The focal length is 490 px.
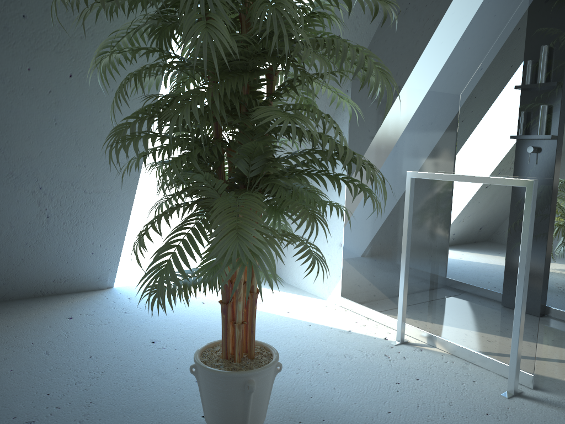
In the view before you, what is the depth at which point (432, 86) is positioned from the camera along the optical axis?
2371 millimetres

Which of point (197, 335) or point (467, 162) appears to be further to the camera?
point (197, 335)

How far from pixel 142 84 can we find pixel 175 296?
61 centimetres

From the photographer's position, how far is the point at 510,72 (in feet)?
6.68

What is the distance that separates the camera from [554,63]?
1.89 meters

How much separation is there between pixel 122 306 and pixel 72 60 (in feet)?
4.73

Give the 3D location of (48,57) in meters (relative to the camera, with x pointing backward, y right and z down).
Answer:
(-2.02, -0.97, -0.64)

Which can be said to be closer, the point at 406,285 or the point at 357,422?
the point at 357,422

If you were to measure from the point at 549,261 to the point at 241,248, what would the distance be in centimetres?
249

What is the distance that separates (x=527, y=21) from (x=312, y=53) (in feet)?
4.08

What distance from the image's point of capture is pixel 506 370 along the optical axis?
6.89 feet

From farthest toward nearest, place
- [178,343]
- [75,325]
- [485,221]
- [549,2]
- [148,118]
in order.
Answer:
[75,325], [178,343], [485,221], [549,2], [148,118]

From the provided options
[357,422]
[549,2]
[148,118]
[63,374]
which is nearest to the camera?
[148,118]

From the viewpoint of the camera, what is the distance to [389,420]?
5.72 ft

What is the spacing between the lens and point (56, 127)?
226 cm

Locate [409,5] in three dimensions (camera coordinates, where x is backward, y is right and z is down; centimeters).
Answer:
(-247, 64, -104)

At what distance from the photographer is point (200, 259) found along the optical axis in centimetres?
369

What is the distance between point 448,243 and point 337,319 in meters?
0.80

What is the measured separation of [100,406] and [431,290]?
158cm

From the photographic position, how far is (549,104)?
6.27ft

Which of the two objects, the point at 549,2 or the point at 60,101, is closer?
the point at 549,2

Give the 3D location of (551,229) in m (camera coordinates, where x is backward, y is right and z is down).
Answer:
(-2.89, 1.59, 0.10)

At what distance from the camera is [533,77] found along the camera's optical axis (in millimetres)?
1955
